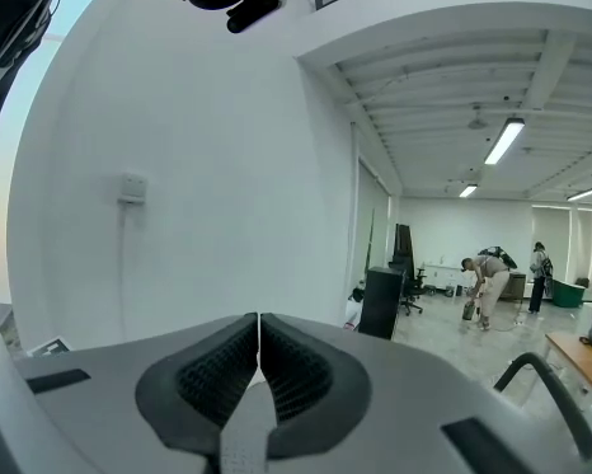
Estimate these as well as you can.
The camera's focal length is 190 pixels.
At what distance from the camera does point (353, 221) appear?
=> 204.0 centimeters
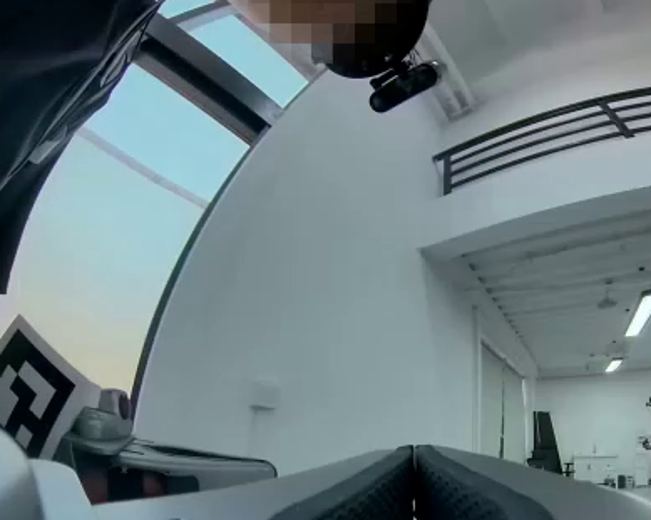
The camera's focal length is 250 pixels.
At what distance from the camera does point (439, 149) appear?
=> 267.6 centimeters
